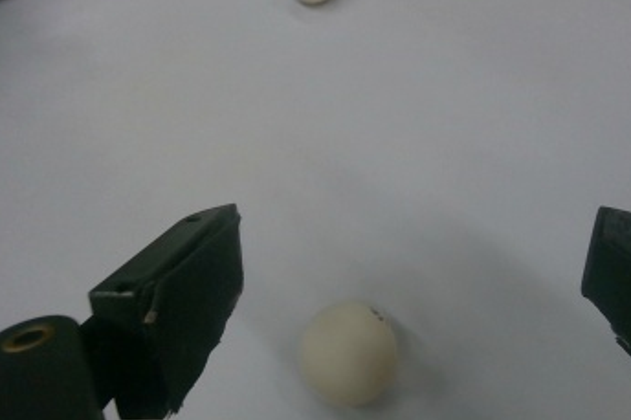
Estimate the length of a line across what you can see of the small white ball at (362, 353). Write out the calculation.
True size ≈ 3.9 cm
Opposite edges: (299, 353), (398, 353)
Size in pixels = 398 − 299 = 99 px
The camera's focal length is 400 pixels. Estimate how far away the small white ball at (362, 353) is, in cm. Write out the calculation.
Depth = focal length × true size / size in pixels = 400 × 3.9 / 99 = 15.8 cm
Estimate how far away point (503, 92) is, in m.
0.262
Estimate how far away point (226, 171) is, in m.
0.235
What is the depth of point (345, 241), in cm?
21.1
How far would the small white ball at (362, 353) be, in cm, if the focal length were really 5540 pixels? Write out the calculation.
Depth = focal length × true size / size in pixels = 5540 × 3.9 / 99 = 218.2 cm
